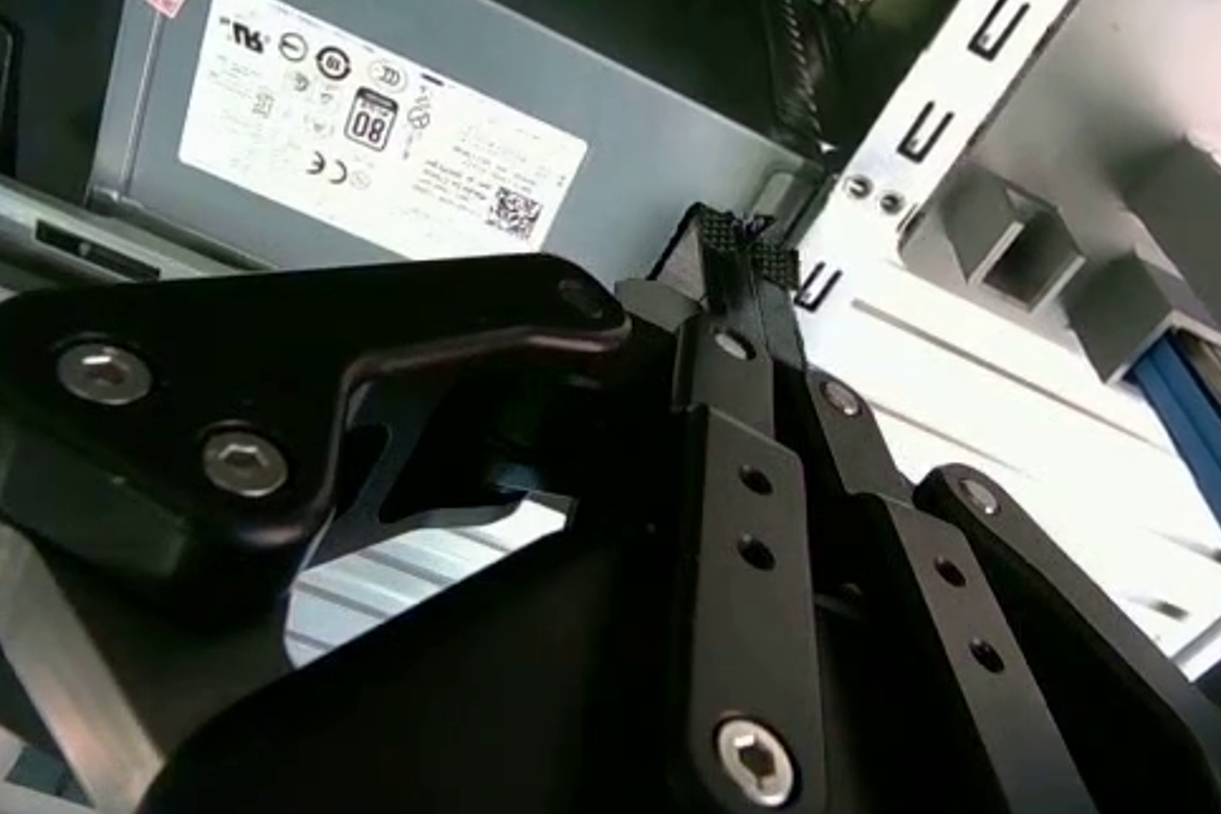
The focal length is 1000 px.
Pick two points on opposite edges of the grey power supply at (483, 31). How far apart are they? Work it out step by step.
Physical size ≈ 16.3 cm
Opposite edges: (126, 18), (805, 44)
Size in pixels = sqrt((805 - 126)^2 + (44 - 18)^2) = 679 px
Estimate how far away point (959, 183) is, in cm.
36.9
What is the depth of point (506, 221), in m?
0.21
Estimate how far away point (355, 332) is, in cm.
9.2
